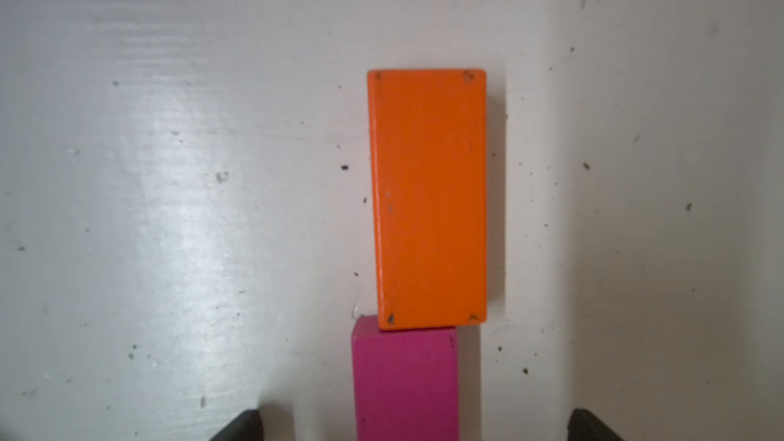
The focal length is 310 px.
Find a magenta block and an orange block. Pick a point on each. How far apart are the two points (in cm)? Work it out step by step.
Magenta block: at (406, 428), depth ≈ 8.8 cm
Orange block: at (428, 198), depth ≈ 8.0 cm
Offset in the image plane ≈ 6.0 cm
Depth offset = 8.8 - 8.0 = 0.8 cm
Distance = sqrt(offset in the image plane^2 + depth offset^2) = sqrt(6.0^2 + 0.8^2) = 6.1 cm
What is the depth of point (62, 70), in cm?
8.0
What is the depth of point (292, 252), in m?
0.092
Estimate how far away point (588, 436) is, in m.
0.090
